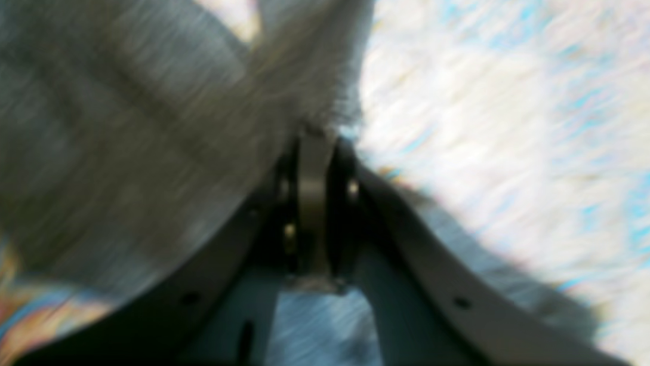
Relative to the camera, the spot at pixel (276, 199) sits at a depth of 3.6 inches.
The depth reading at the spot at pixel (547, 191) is 10.2 inches.
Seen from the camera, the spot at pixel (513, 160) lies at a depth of 9.7 inches.
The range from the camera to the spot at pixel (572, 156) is 10.5 inches.
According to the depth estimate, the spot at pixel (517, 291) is 9.5 inches from the camera.
